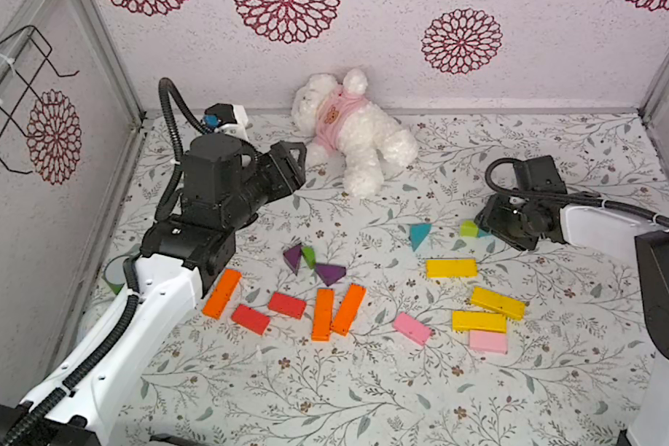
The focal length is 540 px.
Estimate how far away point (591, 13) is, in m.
1.090
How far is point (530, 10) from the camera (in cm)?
108.9
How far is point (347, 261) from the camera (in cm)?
99.6
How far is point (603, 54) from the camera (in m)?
1.161
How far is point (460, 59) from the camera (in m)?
1.186
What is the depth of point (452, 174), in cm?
113.4
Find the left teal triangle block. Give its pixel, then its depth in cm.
(419, 231), 103.1 cm
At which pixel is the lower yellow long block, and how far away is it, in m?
(460, 320), 0.918 m
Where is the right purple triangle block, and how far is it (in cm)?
(329, 273), 97.2 cm
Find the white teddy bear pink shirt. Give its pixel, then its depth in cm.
(338, 118), 111.2 cm
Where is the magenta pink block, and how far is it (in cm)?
(407, 325), 91.3 cm
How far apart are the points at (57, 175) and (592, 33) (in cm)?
108.1
